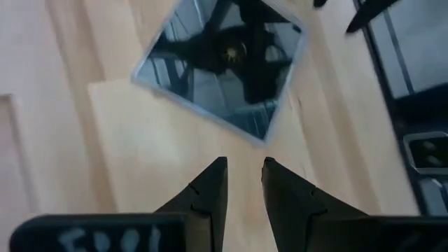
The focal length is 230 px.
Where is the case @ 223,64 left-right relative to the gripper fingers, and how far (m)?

left 0.013 metres

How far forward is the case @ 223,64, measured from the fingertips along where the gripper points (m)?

0.130 metres

